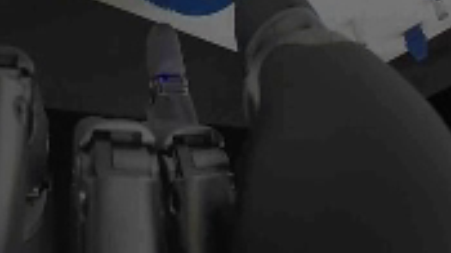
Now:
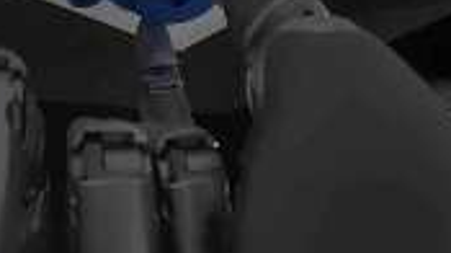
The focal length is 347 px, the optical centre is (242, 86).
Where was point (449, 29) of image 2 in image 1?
out of view
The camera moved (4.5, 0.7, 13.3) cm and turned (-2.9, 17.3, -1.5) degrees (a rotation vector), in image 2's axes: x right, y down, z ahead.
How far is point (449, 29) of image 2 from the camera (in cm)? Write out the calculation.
Same point in image 1: out of view, so can't triangulate
Depth: about 115.6 cm
